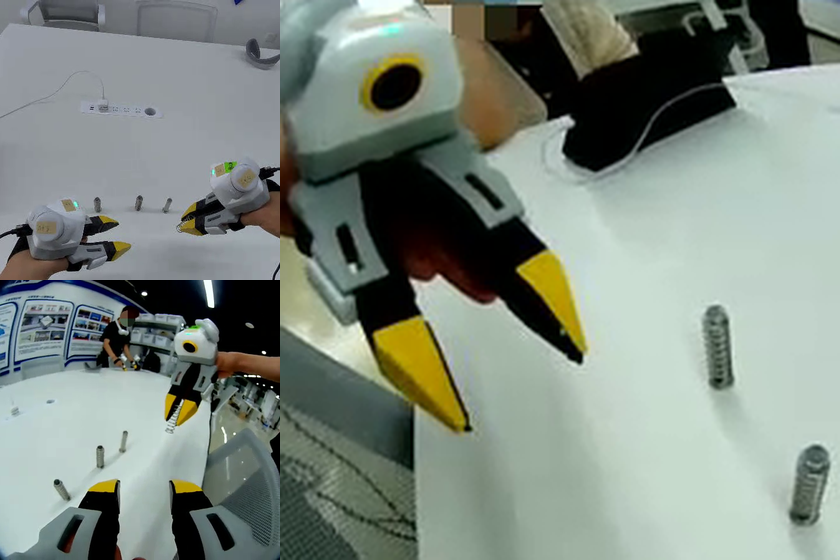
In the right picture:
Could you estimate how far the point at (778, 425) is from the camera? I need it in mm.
276 millimeters

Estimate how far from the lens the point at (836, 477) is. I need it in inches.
9.4 inches

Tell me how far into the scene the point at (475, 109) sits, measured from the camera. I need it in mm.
708 millimeters

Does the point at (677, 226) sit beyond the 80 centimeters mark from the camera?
no

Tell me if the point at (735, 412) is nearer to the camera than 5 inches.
no

